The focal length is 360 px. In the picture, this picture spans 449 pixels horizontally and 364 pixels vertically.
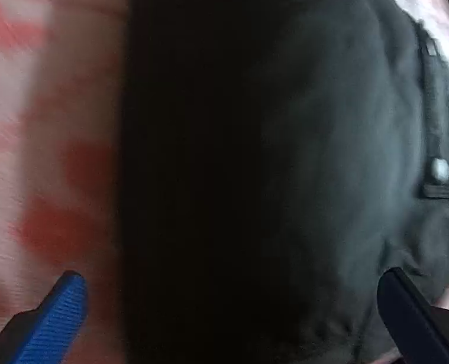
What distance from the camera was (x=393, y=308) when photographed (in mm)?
95

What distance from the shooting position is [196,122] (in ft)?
0.408

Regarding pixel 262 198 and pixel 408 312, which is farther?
pixel 262 198

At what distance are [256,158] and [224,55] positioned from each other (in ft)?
0.127

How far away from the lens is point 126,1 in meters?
0.164

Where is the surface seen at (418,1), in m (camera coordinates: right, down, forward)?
(0.397, -0.367, 0.600)

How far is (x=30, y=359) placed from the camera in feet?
0.228

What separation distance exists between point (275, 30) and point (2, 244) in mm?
128

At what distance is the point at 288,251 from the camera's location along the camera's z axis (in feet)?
0.385

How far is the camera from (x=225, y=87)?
0.121 m

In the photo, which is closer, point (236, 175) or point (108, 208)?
point (236, 175)

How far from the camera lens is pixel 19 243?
0.120 meters

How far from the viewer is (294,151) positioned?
11.9 centimetres

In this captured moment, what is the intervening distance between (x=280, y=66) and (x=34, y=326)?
110 mm

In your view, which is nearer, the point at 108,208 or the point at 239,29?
the point at 239,29

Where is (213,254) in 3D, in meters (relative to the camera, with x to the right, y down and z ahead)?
(-0.004, 0.024, 0.120)

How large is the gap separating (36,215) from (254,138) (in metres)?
0.087
